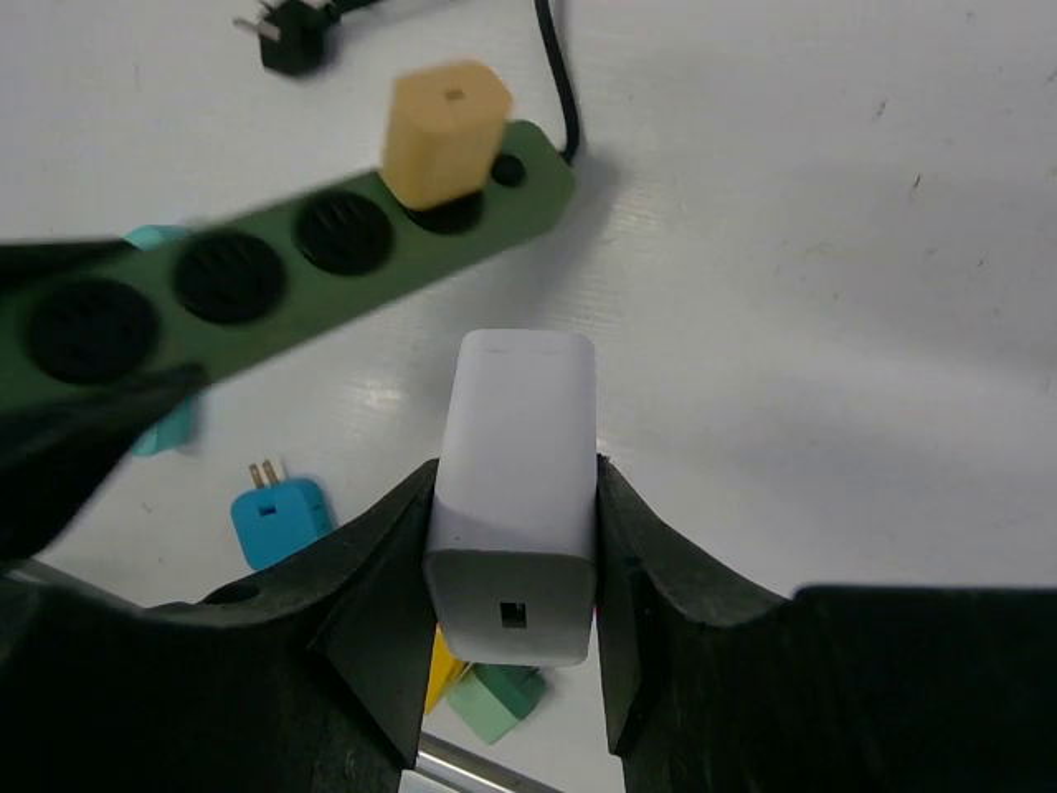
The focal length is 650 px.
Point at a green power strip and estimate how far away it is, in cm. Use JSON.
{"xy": [519, 207], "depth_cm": 27.6}
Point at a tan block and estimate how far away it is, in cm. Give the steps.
Pixel: (450, 111)
Edge pixels: (435, 204), (457, 61)
Size in pixels = √((457 - 435)² + (204 - 61)²) = 145 px
Real size ≈ 5.1 cm
Depth = focal length × real size / size in pixels = 650 × 5.1 / 145 = 22.9 cm
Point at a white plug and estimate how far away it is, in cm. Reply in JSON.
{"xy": [512, 521], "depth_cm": 11.5}
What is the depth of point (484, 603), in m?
0.123
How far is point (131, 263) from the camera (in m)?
0.208
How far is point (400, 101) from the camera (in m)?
0.217
